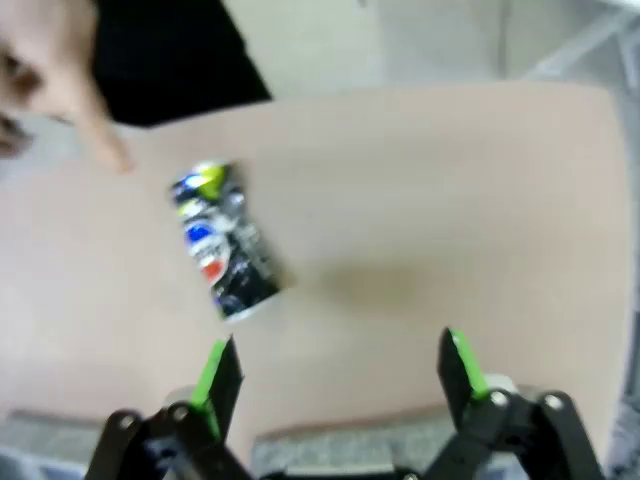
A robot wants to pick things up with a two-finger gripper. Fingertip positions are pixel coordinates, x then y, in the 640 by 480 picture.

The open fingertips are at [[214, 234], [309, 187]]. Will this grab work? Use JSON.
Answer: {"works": false, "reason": "finger_hits_object"}

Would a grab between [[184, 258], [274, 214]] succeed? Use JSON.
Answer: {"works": true}

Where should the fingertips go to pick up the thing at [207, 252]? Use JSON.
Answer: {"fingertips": [[190, 265], [271, 213]]}

